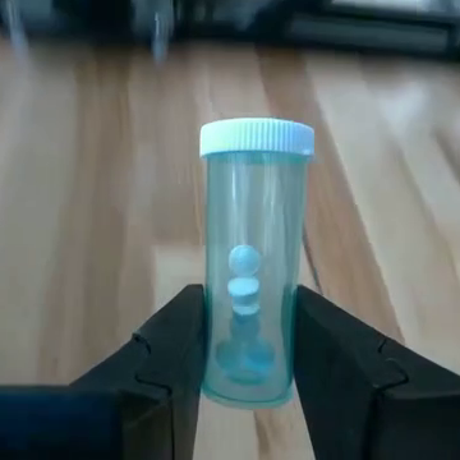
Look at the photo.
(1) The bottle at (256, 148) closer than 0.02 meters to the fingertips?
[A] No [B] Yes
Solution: A
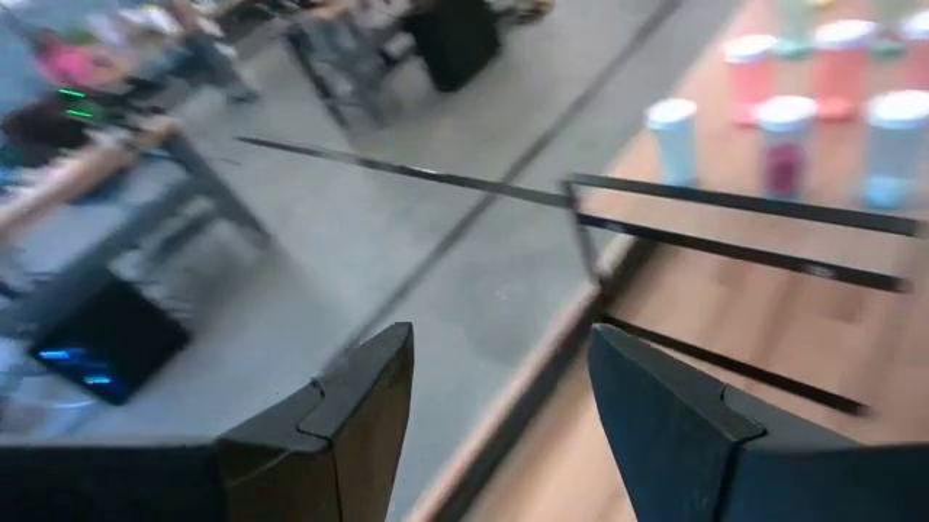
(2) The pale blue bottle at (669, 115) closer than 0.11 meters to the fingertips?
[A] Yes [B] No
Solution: B
